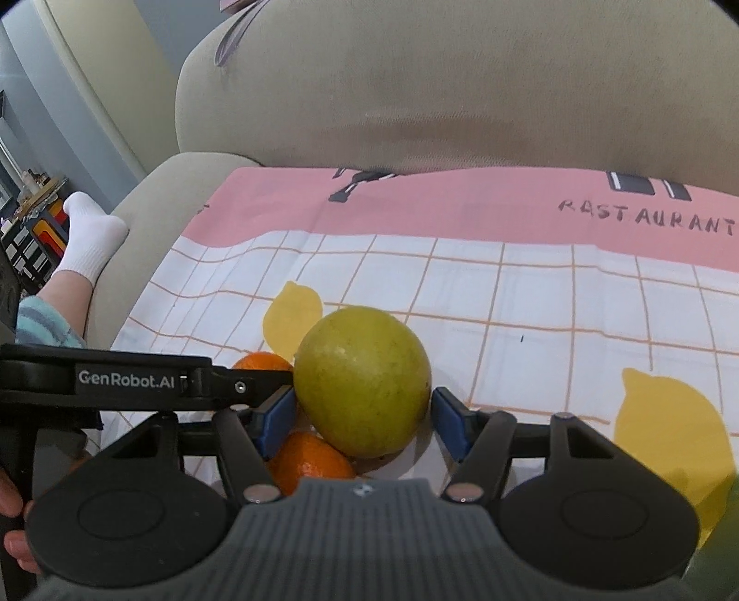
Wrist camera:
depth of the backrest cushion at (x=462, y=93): 27.4 cm
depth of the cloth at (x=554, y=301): 17.6 cm
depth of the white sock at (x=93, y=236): 34.7 cm
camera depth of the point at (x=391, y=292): 22.2 cm
